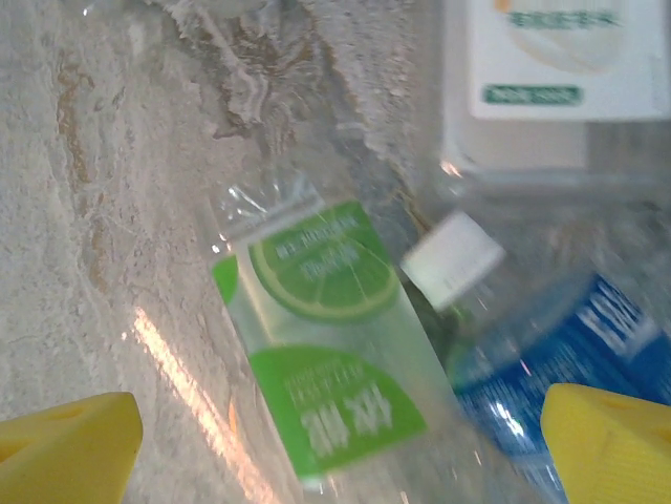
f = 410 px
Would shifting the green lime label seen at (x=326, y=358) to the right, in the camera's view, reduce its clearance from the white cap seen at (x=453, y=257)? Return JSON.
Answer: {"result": "yes"}
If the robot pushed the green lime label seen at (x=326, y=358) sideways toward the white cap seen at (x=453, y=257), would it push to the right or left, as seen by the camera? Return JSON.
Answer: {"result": "right"}
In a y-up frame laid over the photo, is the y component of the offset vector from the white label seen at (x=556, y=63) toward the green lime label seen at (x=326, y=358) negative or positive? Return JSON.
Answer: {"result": "negative"}
